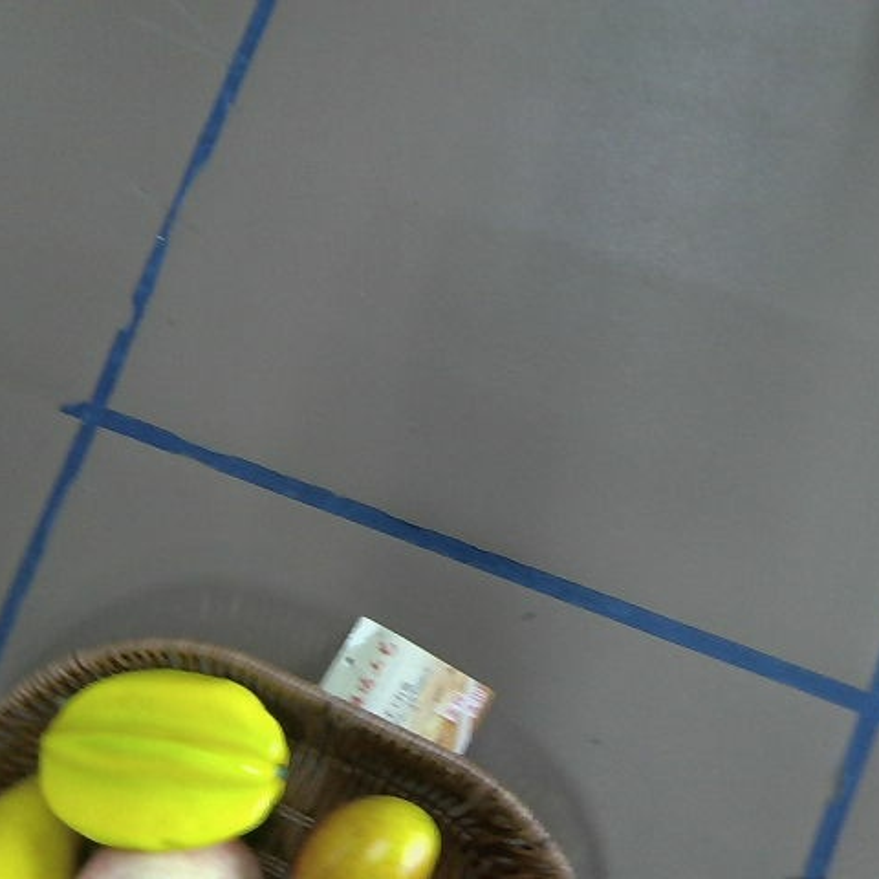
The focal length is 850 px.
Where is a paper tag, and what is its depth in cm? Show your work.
Location: (383, 672)
Endpoints: (340, 650), (477, 724)
Span in the image = sqrt((477 - 340)**2 + (724 - 650)**2) = 156 px
True span ~ 7.3 cm
Distance = focal length * true span / span in the image = 850 * 7.3 / 156 = 39.8 cm
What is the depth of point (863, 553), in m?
0.39
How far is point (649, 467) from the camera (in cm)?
40.2
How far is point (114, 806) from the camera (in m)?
0.34
